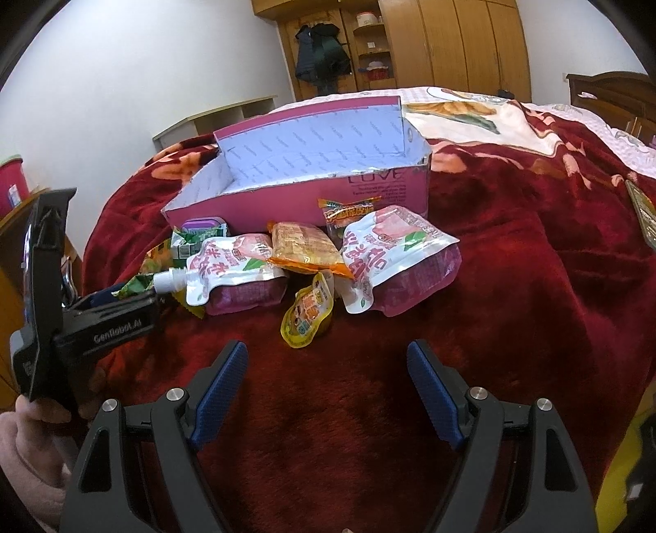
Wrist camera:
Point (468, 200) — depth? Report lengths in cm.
The camera sees point (468, 200) at a depth of 20.7 cm.
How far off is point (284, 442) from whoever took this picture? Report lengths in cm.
Along the camera's viewing axis, point (284, 442) is 10.1 cm out.
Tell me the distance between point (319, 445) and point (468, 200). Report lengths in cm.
The Euclidean distance from point (319, 445) to point (468, 200) measures 23.1 cm.
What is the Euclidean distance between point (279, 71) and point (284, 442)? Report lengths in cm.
Going straight from point (279, 71) to point (284, 442) covers 366.0 cm.
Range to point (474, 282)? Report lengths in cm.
As far as I can tell, point (474, 282) is 13.7 cm from the camera.
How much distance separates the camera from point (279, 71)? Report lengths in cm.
From where the picture was taken, point (279, 71) is about 244.0 cm away.
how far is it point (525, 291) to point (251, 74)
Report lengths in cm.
distance from point (525, 291) to point (251, 74) is roughly 302.9 cm
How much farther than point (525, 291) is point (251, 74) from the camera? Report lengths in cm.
Subtracting the depth of point (525, 291) from that of point (251, 74) gives 186.9 cm.
